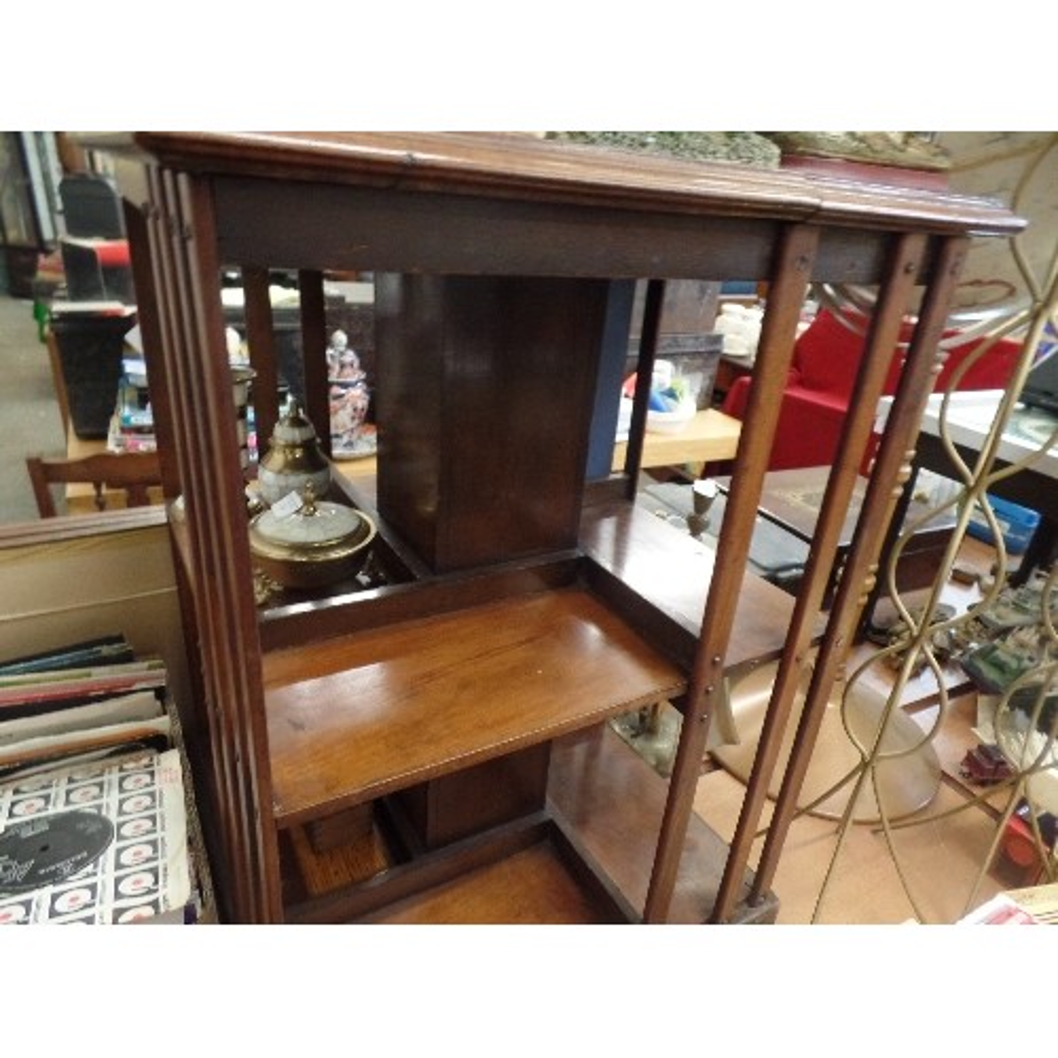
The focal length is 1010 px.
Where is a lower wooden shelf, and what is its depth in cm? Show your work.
Pixel: (536, 860)
Edges: (290, 910), (709, 830)
Size in pixels = √((709 - 290)² + (910 - 830)²) = 427 px
Physical size ≈ 39.6 cm
Depth = focal length × physical size / size in pixels = 1010 × 39.6 / 427 = 93.7 cm
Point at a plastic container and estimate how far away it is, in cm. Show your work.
Pixel: (92, 367)
Edges: (89, 312), (92, 439)
Size in pixels = √((92 - 89)² + (439 - 312)²) = 127 px
Physical size ≈ 21.3 cm
Depth = focal length × physical size / size in pixels = 1010 × 21.3 / 127 = 169.4 cm
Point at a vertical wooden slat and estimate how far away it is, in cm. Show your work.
Pixel: (195, 557)
Edges: (157, 170), (233, 919)
Size in pixels = √((233 - 157)² + (919 - 170)²) = 753 px
Physical size ≈ 48.0 cm
Depth = focal length × physical size / size in pixels = 1010 × 48.0 / 753 = 64.4 cm
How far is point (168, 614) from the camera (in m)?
0.97
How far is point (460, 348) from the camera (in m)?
0.72
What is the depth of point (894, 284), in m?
0.66
